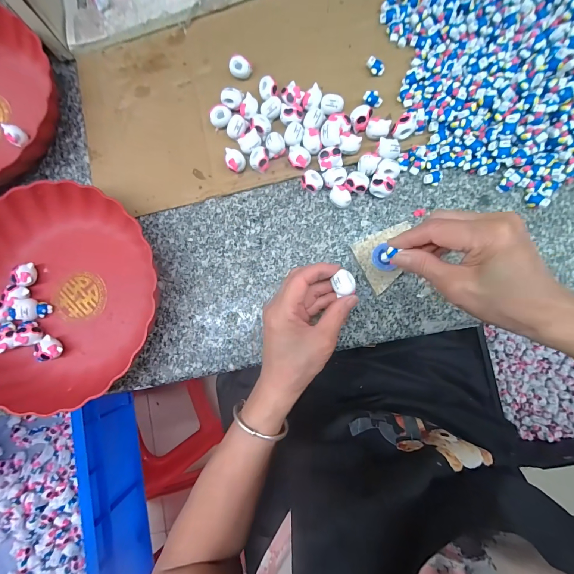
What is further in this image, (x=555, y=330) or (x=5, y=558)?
(x=5, y=558)

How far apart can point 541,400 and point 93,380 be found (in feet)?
3.80

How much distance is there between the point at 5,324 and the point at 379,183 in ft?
1.52

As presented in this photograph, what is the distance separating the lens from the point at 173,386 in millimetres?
1127

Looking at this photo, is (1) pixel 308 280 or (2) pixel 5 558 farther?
(2) pixel 5 558

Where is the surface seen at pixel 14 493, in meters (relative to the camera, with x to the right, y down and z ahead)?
(-0.536, 0.406, 0.572)

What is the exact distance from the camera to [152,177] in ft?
1.18

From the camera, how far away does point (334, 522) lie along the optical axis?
186 millimetres

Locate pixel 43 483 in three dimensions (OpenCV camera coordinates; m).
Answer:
(-0.473, 0.383, 0.565)

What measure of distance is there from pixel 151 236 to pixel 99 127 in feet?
0.53

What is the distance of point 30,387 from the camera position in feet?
1.07

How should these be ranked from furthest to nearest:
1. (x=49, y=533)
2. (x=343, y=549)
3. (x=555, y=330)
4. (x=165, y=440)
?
1. (x=165, y=440)
2. (x=49, y=533)
3. (x=555, y=330)
4. (x=343, y=549)

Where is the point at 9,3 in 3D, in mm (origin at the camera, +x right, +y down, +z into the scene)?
(-299, -305, 313)

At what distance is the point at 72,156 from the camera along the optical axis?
0.38 m

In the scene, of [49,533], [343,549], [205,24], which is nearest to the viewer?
[343,549]

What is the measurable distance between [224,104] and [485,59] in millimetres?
292

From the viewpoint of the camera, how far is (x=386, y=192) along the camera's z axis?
12.74 inches

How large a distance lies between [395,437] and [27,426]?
72.3cm

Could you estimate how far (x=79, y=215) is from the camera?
0.35 metres

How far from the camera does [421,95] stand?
33.1cm

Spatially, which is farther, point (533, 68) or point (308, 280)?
point (533, 68)

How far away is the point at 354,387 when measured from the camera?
1.379 ft

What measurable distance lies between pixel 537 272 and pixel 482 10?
0.33 meters
